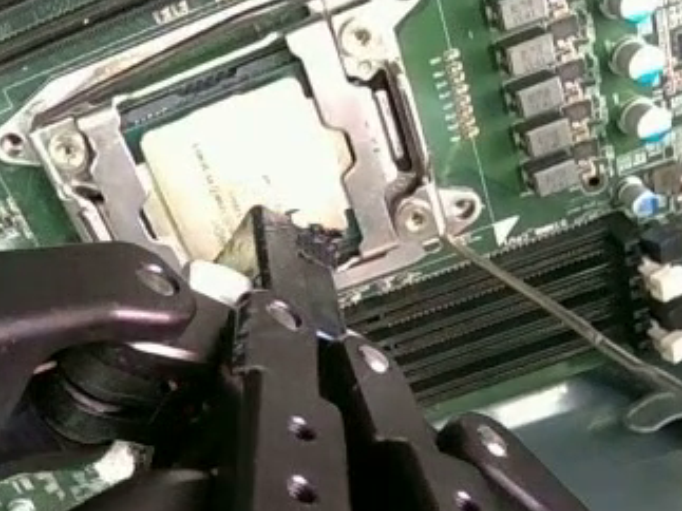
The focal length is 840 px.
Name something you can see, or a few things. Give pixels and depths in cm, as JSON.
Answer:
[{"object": "silvery cpu cover", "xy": [357, 39], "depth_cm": 18.7}]

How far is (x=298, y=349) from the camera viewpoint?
11.6 centimetres

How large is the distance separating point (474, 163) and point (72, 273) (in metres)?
0.13

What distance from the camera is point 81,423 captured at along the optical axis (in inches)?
4.05

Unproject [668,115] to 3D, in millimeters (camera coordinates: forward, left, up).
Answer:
(205, -74, 32)

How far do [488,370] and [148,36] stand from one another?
12.7cm

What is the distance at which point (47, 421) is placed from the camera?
0.10 metres

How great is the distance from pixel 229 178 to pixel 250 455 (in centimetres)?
11.6

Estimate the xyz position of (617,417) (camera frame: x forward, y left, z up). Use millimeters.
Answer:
(238, -74, -44)

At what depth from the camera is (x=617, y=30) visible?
20.2 cm

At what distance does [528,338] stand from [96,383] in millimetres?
155

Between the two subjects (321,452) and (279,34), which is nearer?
(321,452)

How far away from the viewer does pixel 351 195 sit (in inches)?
7.88

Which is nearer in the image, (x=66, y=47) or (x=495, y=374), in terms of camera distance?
(x=66, y=47)

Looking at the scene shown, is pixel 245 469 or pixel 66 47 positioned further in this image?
pixel 66 47

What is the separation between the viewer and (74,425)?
0.337 feet

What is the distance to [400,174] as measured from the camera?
0.21 meters

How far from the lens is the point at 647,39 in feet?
0.67
